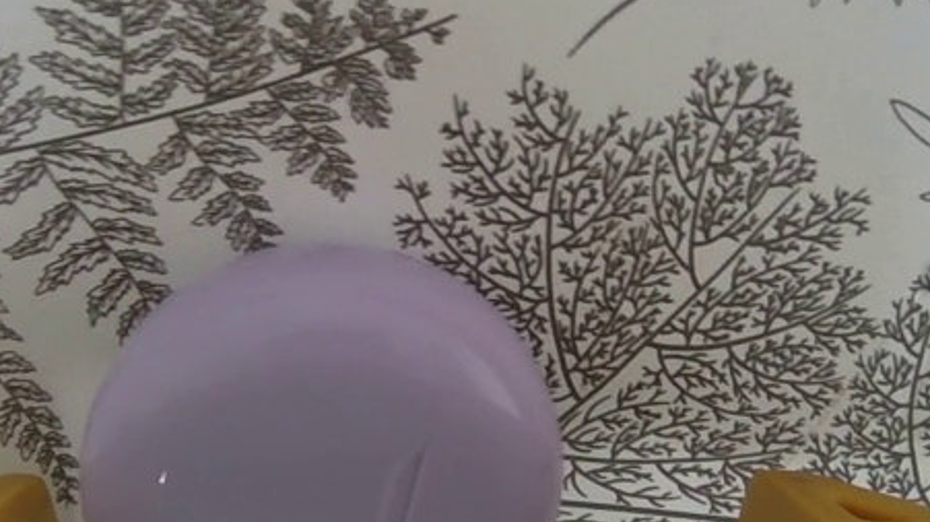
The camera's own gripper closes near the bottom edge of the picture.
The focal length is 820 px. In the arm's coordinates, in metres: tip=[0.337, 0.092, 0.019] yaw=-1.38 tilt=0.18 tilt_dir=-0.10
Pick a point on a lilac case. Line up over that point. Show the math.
Lilac case: at (320, 459)
Where the gripper would land: (399, 515)
Error right in the image ≈ -0.007 m
Error up in the image ≈ 0.017 m
Image right, in the arm's axes = (cos(yaw), sin(yaw)) = (cos(-1.38), sin(-1.38)) = (0.190, -0.982)
Image up, in the arm's axes = (-sin(yaw), cos(yaw)) = (0.982, 0.190)
Move = error right × image right + error up × image up = -0.007 × (0.190, -0.982) + 0.017 × (0.982, 0.190) = (0.015, 0.010) m
New position = tip + move = (0.337, 0.092) + (0.015, 0.010) = (0.352, 0.102) m
Distance to move = √(0.015² + 0.010²) = 0.018 m
Lined up before moving (within 0.02 m)? 0.018 < 0.02, so yes
